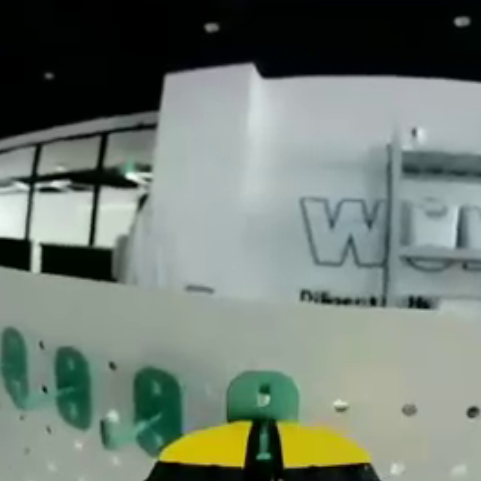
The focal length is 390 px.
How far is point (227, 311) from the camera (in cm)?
14.7
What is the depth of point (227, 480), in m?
0.072
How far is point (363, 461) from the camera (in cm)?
8.0
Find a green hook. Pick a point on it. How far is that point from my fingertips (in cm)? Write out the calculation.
Where the fingertips would meet: pixel (294, 401), depth: about 12.8 cm
Green hook: pixel (262, 403), depth: about 12.2 cm
Forward = object depth - fingertip depth = 12.2 - 12.8 = -0.6 cm
Right of the fingertips: about -1.1 cm
Down from the fingertips: about -0.1 cm
Total distance = sqrt(forward^2 + right^2 + down^2) = sqrt((-0.6)^2 + (-1.1)^2 + (-0.1)^2) = 1.3 cm
